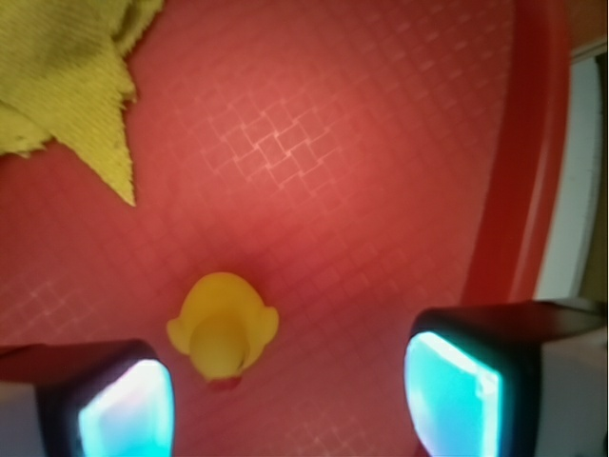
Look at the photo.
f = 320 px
Using the wrist camera's axes, express the position of the yellow duck seen at <225, 326> relative to the yellow cloth seen at <67, 85> as left/right, up/down and forward/back distances. In cm, please.
5.2 cm to the right, 7.5 cm down, 0.2 cm back
Does the yellow duck seen at <225, 326> have a width smaller than 6 cm? True or false?
True
